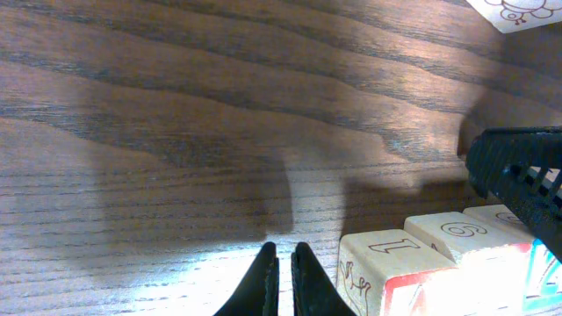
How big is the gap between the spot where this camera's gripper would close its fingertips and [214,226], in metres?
0.025

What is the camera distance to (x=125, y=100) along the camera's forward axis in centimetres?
8.4

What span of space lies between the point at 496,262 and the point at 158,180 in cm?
11.7

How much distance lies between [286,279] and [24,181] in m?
0.091

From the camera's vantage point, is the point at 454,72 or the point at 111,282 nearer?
the point at 111,282

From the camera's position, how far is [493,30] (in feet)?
0.379

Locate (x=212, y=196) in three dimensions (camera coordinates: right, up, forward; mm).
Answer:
(-24, -13, 96)

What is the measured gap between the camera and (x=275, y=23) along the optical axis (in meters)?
0.091

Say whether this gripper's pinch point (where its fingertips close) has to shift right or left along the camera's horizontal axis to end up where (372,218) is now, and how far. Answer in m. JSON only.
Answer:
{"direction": "right", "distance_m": 0.038}

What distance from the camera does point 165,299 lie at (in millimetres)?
99

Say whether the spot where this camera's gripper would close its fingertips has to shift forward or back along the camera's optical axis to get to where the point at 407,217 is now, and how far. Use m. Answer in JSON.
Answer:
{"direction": "forward", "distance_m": 0.026}

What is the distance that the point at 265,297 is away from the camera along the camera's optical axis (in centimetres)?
6.7

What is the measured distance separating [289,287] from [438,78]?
10.1 centimetres

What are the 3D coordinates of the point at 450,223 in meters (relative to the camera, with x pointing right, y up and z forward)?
(0.067, -0.026, 0.114)

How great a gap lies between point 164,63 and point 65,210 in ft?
0.175

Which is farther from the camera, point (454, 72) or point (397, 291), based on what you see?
point (454, 72)

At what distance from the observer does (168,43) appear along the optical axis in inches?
3.31

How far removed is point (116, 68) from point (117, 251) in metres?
0.057

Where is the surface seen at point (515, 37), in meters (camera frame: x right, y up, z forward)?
(0.098, 0.051, 0.119)

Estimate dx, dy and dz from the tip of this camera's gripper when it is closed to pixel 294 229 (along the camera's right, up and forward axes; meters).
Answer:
(0.005, 0.007, 0.012)

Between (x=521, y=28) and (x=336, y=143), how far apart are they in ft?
0.281

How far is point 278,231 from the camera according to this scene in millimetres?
106

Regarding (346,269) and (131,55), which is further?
(346,269)

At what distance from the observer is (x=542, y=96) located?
13.0 centimetres

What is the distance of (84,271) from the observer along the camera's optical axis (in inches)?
3.53
